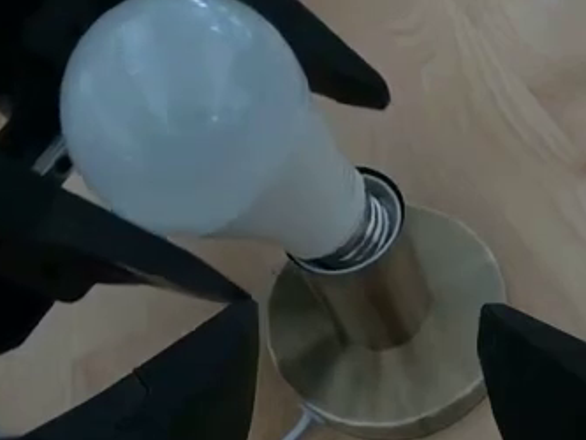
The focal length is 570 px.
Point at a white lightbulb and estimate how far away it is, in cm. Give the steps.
Pixel: (208, 157)
Edges: (102, 196), (307, 83)
Span in pixels = sqrt((307 - 102)^2 + (196 - 83)^2) = 234 px
Physical span ≈ 5.1 cm
Distance = focal length * physical span / span in pixels = 570 * 5.1 / 234 = 12.4 cm
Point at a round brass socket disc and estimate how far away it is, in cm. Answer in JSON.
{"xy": [396, 393], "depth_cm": 21.2}
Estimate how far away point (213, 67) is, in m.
0.114
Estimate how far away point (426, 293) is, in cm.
22.0
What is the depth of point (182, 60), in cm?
11.3
